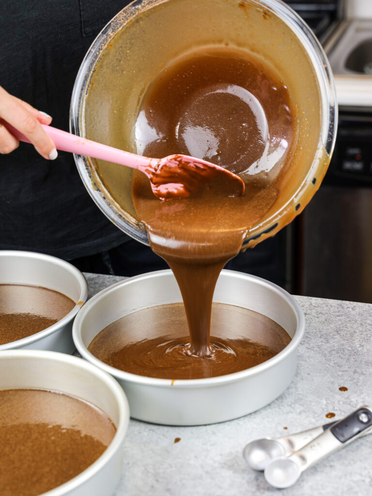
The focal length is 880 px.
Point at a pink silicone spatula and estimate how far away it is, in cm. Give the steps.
Pixel: (156, 169)
Endpoints: (3, 122), (243, 191)
Size in pixels = sqrt((243 - 3)^2 + (191 - 122)^2) = 250 px
Real size: about 23.2 cm
Depth = focal length * real size / size in pixels = 880 * 23.2 / 250 = 81.7 cm
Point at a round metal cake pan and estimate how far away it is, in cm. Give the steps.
Pixel: (195, 391)
Endpoints: (72, 333), (294, 363)
Size in pixels = sqrt((294 - 72)^2 + (363 - 333)^2) = 224 px
Real size: about 19.4 cm
Depth = focal length * real size / size in pixels = 880 * 19.4 / 224 = 76.2 cm
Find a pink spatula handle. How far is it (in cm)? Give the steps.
Pixel: (89, 147)
Endpoints: (4, 124), (155, 164)
Size in pixels = sqrt((155 - 4)^2 + (164 - 124)^2) = 156 px
Real size: about 14.1 cm
Depth = focal length * real size / size in pixels = 880 * 14.1 / 156 = 79.5 cm
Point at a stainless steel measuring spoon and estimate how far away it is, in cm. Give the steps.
Pixel: (279, 447)
Endpoints: (245, 458), (335, 422)
Size in pixels = sqrt((335 - 245)^2 + (458 - 422)^2) = 97 px
Real size: about 7.8 cm
Depth = focal length * real size / size in pixels = 880 * 7.8 / 97 = 70.8 cm
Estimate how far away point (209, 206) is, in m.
0.82
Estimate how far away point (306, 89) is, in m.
0.78
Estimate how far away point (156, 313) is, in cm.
93.4
